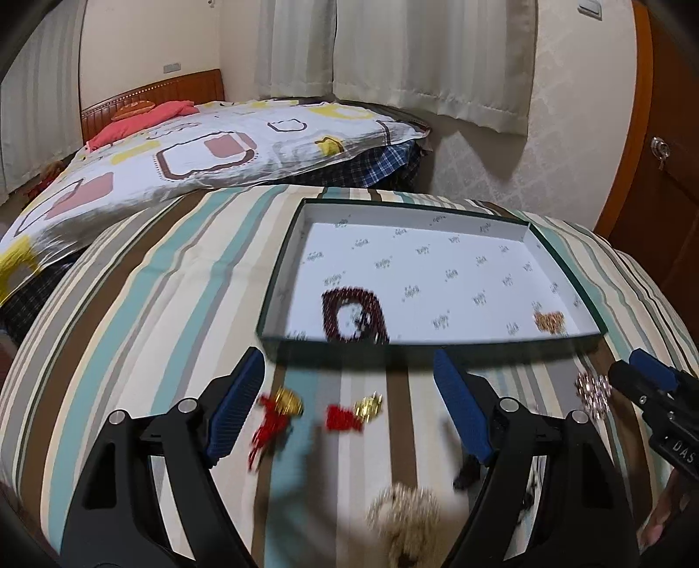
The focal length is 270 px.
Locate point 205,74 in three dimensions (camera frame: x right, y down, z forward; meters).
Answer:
(-1.310, -1.891, 1.639)

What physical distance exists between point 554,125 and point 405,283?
82.2 centimetres

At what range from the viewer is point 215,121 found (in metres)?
0.83

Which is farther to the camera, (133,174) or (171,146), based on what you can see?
(171,146)

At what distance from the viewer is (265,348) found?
17.4 centimetres

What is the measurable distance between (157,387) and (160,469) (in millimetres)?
68

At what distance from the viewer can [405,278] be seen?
0.27 m

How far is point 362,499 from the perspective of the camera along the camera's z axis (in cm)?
12.0

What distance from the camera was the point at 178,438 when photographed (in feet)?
0.17

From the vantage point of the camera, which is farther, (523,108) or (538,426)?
(523,108)

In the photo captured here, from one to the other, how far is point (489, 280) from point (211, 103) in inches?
97.33

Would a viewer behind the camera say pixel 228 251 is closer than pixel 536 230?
Yes

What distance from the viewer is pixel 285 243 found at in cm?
25.1

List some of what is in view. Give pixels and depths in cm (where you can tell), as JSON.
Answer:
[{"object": "striped cover", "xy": [130, 349], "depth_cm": 17.7}, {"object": "dark beaded bracelet", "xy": [354, 316]}]

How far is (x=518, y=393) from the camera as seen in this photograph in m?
0.17

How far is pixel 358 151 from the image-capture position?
74.4 centimetres

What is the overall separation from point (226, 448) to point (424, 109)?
103.3 cm

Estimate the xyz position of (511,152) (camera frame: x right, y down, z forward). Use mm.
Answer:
(549, -438, 718)
